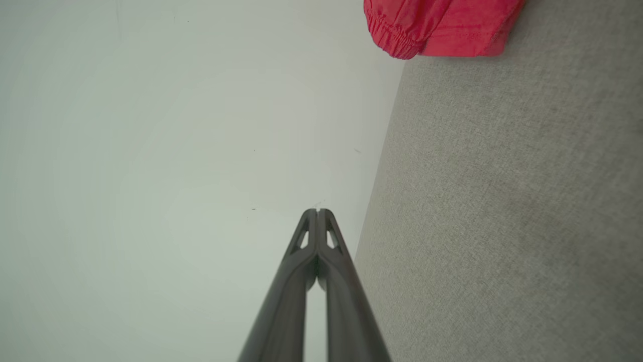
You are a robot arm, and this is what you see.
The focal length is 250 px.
**Question:** Camera distance of the point at (x=599, y=184) in mm?
**Answer:** I'd estimate 112 mm.

**Question:** What distance is the point at (x=584, y=232) from the camera at in mm?
**Answer:** Approximately 116 mm.

**Question:** Next, the distance between the point at (x=593, y=269) and the point at (x=562, y=329). [mm]
**Answer:** Somewhere around 36 mm.

